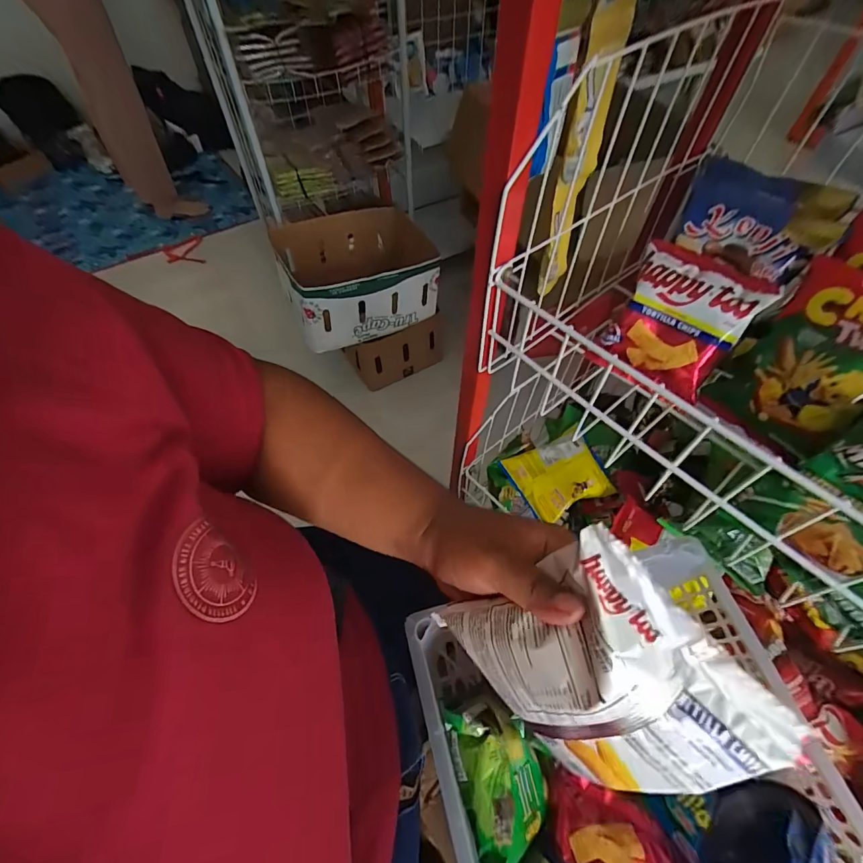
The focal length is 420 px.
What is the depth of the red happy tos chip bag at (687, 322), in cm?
42.7
